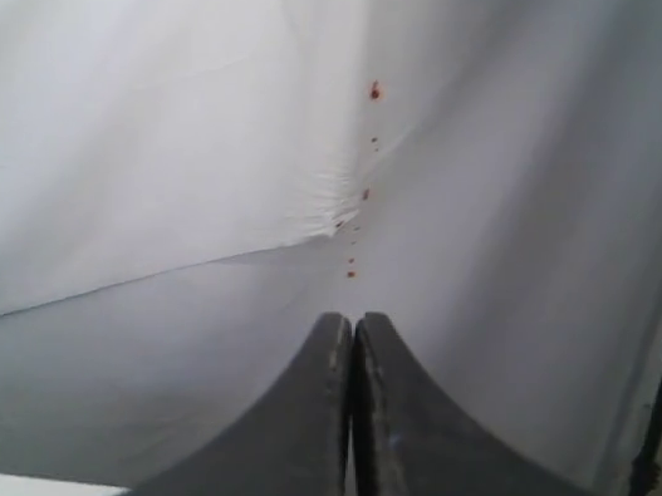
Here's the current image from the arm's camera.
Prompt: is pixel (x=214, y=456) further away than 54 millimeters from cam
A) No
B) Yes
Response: B

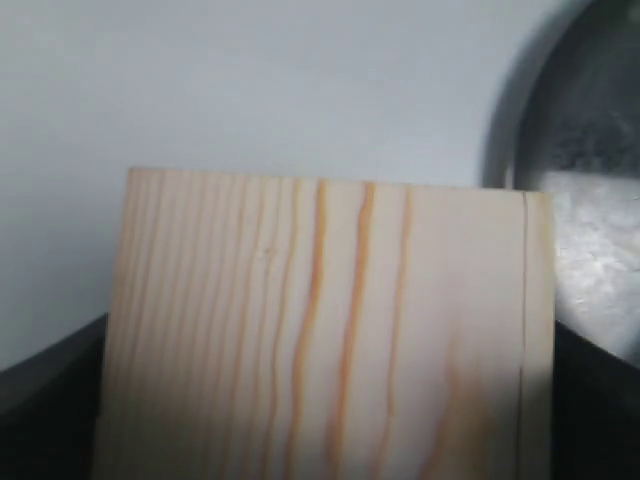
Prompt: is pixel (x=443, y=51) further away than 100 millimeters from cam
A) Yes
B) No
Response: A

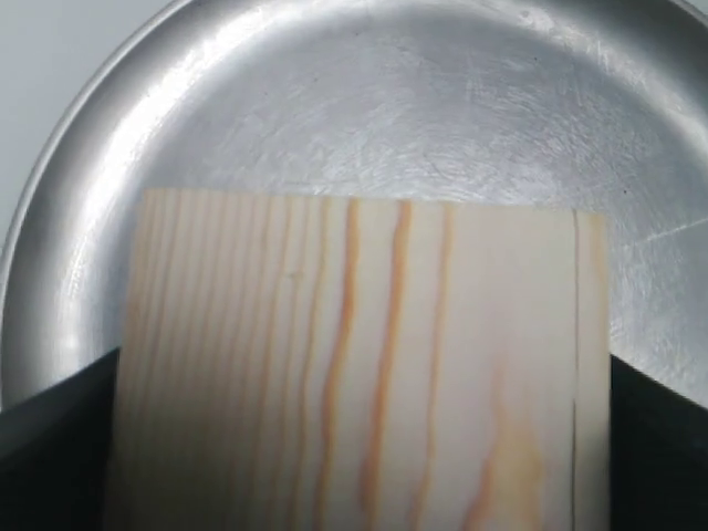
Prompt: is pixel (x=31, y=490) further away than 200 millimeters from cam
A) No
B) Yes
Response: A

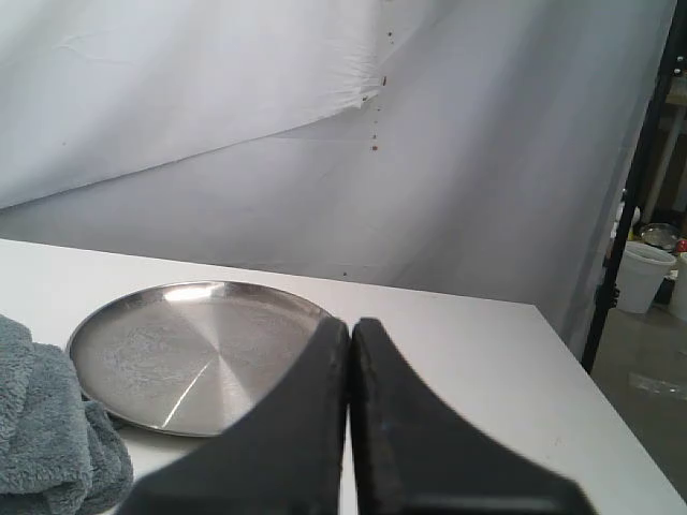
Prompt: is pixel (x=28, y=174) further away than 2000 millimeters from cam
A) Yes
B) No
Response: B

